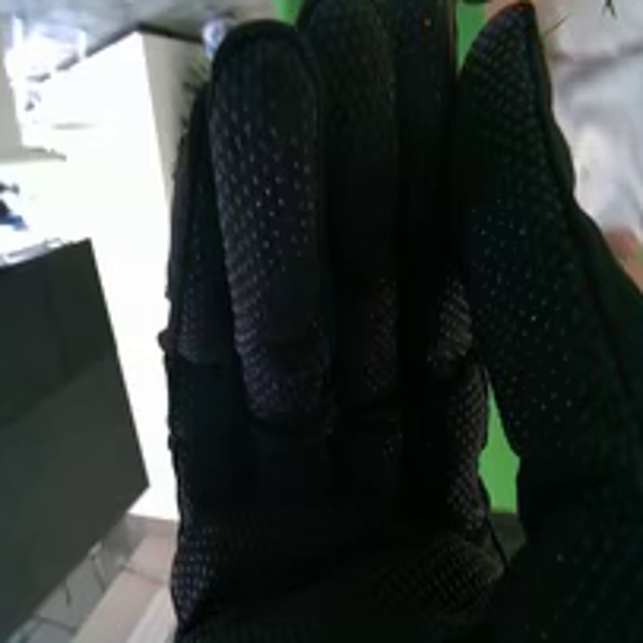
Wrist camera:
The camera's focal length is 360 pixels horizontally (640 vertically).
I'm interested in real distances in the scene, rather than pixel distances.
the point at <77, 134> ↔ the point at <498, 489> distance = 2.9 metres
measured depth of the point at <147, 600> = 2.8 metres
the point at <147, 156> → the point at <147, 600> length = 1.9 metres
distance camera to the point at <137, 597> = 2.9 metres
